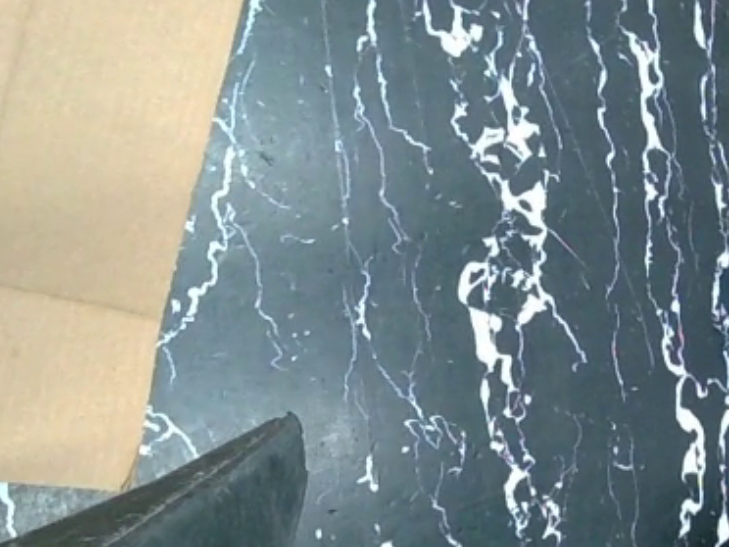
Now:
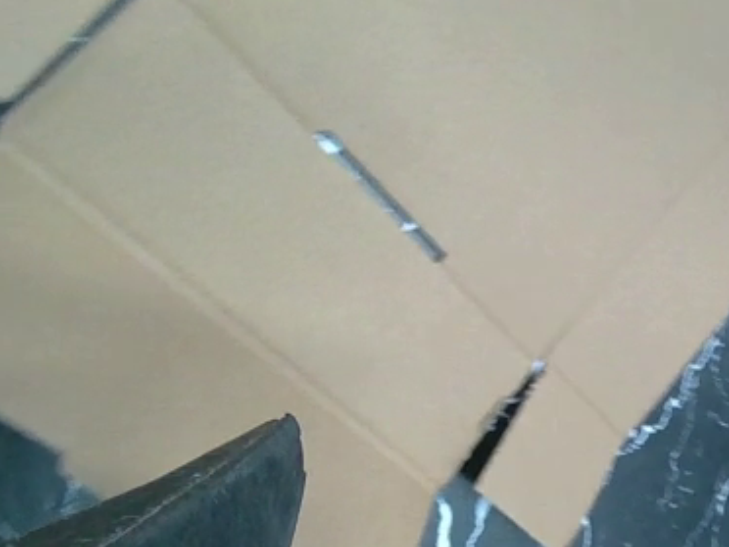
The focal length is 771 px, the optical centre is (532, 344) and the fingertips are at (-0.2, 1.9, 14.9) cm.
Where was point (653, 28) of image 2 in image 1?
out of view
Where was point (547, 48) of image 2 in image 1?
out of view
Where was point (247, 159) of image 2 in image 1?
out of view
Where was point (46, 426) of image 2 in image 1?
out of view
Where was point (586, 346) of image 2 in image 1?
[16, 236]
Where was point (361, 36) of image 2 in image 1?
out of view
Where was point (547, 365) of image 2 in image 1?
out of view
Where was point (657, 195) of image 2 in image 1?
[1, 2]
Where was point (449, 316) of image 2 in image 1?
out of view
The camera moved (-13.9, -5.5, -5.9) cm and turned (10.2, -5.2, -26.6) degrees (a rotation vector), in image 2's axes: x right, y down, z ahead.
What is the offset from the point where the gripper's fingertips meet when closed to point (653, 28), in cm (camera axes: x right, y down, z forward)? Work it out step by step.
Match in image 1: out of view, so can't triangulate
Depth ≈ 29.7 cm
Right of the camera = (x − centre x) × depth / focal length = (653 − 532) × 29.7 / 771 = 4.7 cm
Down from the camera = (y − centre y) × depth / focal length = (28 − 344) × 29.7 / 771 = -12.2 cm
From the fingertips = (right, down, depth) − fingertips = (4.7, -12.2, 29.7) − (-0.2, 1.9, 14.9) = (4.9, -14.1, 14.8) cm
Between the fingers? no
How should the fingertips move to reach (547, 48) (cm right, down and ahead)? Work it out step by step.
Match in image 1: out of view, so can't triangulate
Depth ≈ 27.5 cm
Right of the camera = (x − centre x) × depth / focal length = (547 − 532) × 27.5 / 771 = 0.5 cm
Down from the camera = (y − centre y) × depth / focal length = (48 − 344) × 27.5 / 771 = -10.6 cm
From the fingertips = (right, down, depth) − fingertips = (0.5, -10.6, 27.5) − (-0.2, 1.9, 14.9) = (0.7, -12.5, 12.6) cm
Between the fingers? no
